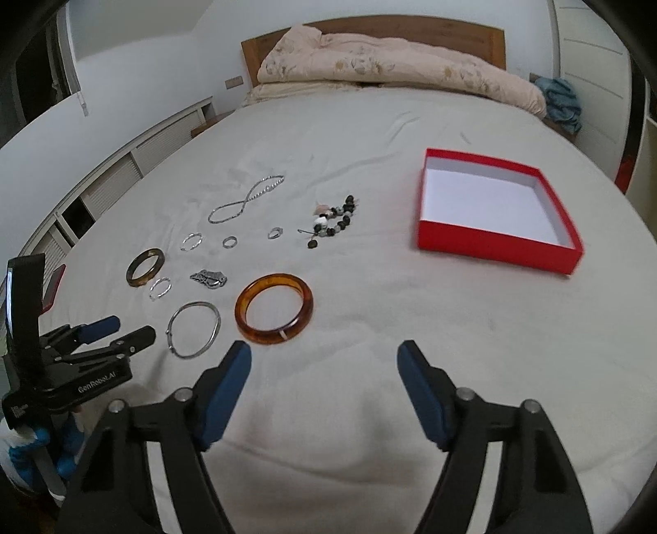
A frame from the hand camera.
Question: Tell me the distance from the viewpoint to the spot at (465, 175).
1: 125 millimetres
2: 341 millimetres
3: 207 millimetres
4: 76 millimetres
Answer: 2: 341 millimetres

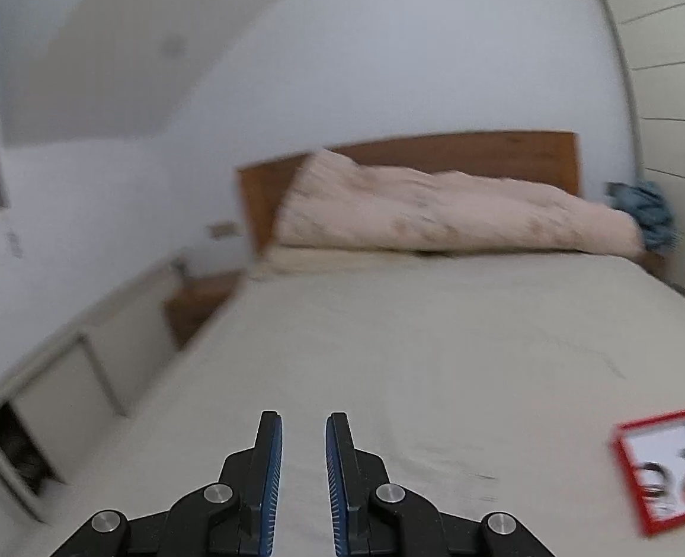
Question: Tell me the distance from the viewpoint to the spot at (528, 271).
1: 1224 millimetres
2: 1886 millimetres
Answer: 1: 1224 millimetres

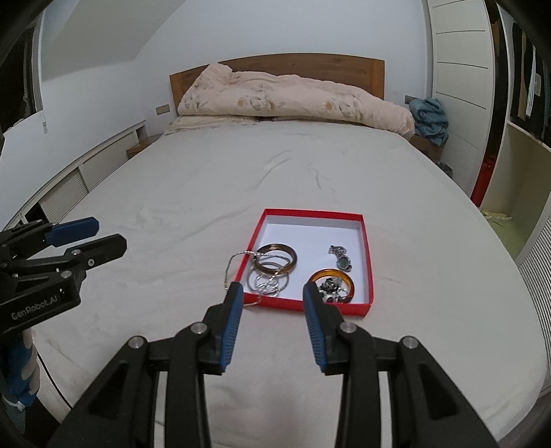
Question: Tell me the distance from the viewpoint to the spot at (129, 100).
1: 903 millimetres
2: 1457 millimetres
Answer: 2: 1457 millimetres

